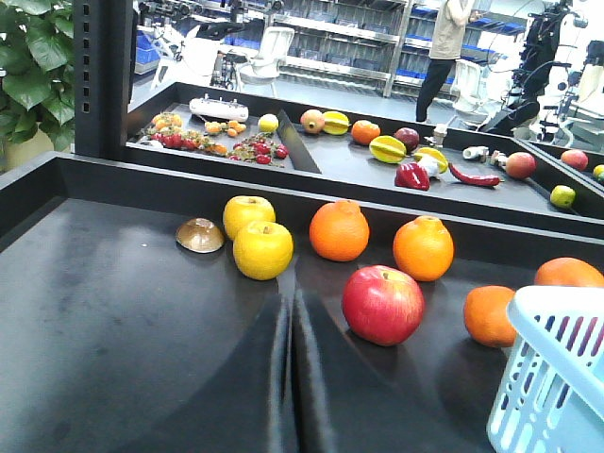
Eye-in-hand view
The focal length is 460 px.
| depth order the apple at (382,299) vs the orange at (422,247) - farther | The orange |
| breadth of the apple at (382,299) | 0.095 m |
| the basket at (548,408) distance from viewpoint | 0.362 m |
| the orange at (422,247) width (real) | 0.089 m |
